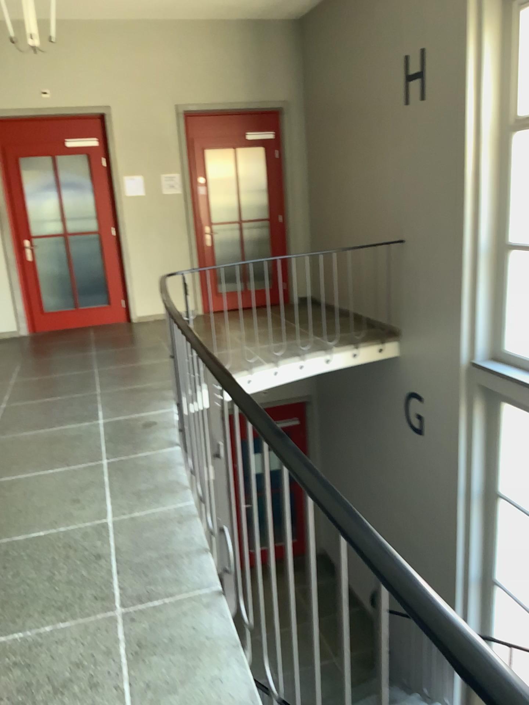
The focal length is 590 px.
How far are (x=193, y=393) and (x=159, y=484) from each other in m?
1.01

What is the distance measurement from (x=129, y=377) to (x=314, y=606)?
157 inches

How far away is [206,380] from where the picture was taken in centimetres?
205

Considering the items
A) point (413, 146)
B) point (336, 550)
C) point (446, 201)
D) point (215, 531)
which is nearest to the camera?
point (336, 550)

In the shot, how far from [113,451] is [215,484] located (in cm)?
155

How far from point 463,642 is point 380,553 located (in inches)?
7.3

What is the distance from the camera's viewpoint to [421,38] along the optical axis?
4.66 meters

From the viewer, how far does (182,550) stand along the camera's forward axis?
2.46 metres

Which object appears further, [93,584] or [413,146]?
[413,146]

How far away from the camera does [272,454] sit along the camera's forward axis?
4.33ft

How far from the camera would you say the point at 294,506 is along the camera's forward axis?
1216mm

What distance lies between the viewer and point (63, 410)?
4.25 m

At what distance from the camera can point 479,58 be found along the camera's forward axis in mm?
4219

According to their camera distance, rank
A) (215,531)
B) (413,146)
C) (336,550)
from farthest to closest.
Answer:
(413,146)
(215,531)
(336,550)

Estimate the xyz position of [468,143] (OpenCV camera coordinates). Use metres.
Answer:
(1.49, -1.53, 4.36)

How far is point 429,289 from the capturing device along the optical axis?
4.95 m

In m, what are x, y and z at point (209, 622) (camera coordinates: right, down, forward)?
(-0.19, 0.94, 2.05)

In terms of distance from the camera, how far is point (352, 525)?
3.02 ft

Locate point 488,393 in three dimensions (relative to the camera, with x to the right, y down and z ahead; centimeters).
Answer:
(174, 34, 462)

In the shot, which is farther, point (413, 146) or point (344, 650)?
point (413, 146)

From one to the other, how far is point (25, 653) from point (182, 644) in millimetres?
520

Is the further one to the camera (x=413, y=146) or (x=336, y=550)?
(x=413, y=146)

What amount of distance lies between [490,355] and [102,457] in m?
3.09
